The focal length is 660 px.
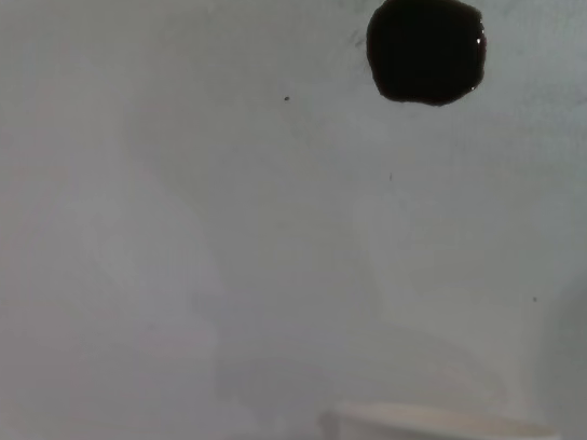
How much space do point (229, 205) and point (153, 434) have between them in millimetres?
122

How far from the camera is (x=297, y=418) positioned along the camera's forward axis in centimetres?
31.2

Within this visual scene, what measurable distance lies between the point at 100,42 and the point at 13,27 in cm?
6.1

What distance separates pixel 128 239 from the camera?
35.0 centimetres

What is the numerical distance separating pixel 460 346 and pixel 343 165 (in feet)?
0.336

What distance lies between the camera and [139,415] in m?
0.331

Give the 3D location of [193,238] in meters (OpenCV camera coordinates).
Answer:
(-0.052, 0.010, 0.341)

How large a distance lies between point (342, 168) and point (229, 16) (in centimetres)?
10.6

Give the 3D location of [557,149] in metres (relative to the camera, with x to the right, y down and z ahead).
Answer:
(0.119, -0.032, 0.306)

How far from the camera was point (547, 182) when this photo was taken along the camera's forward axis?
0.305 m

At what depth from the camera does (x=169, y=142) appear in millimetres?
353

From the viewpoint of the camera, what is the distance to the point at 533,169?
30.7 centimetres

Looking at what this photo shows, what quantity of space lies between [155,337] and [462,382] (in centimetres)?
15.2

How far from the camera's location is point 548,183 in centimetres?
30.5

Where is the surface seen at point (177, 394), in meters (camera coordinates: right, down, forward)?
(-0.058, 0.088, 0.329)

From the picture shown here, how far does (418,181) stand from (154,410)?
0.570ft

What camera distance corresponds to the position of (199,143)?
349mm

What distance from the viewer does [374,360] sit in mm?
309
